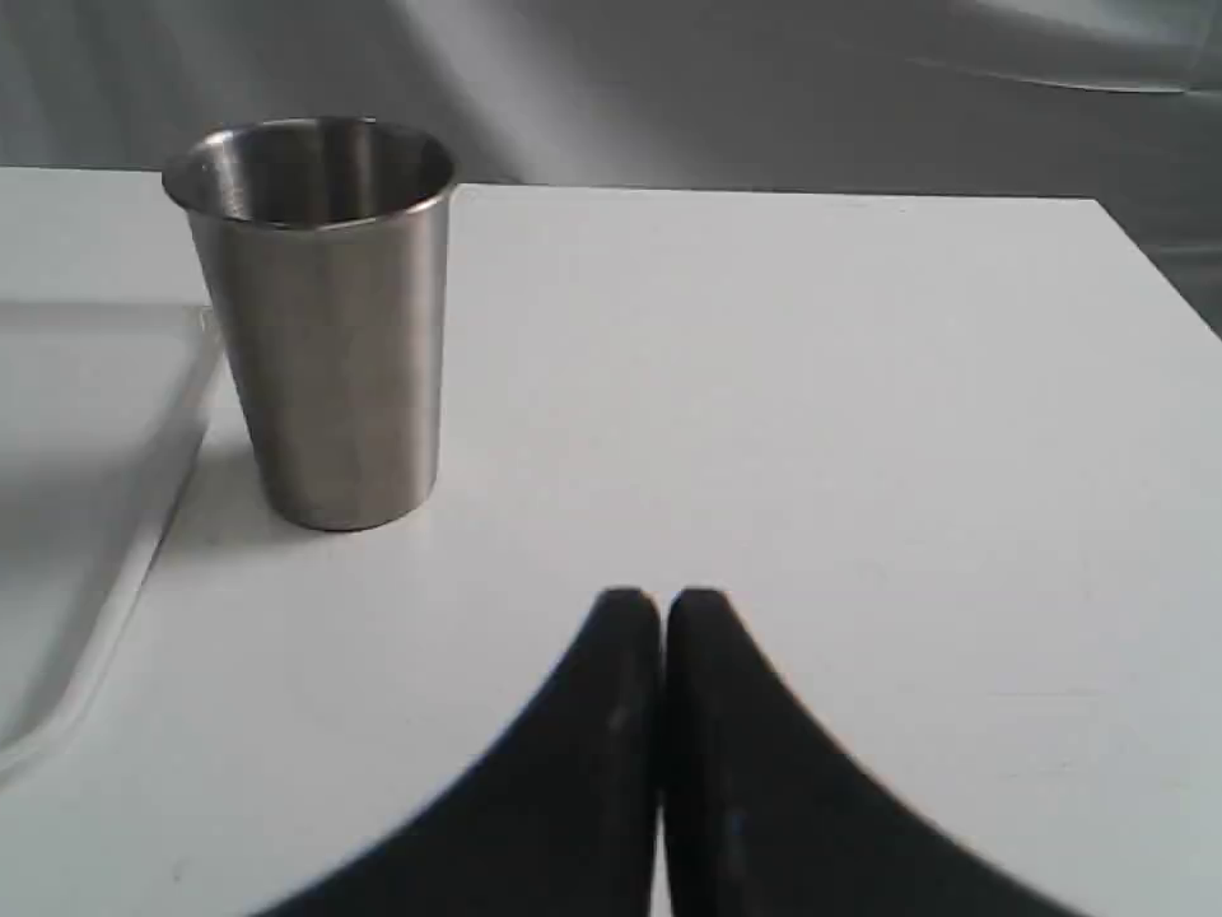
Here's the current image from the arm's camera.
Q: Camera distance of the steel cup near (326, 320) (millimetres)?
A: 335mm
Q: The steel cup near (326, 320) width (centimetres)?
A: 7.0cm
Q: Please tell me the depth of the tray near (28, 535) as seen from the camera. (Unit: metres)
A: 0.373m
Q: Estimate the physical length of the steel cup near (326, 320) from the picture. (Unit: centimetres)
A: 13.5cm
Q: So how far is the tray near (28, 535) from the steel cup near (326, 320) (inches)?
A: 5.2in
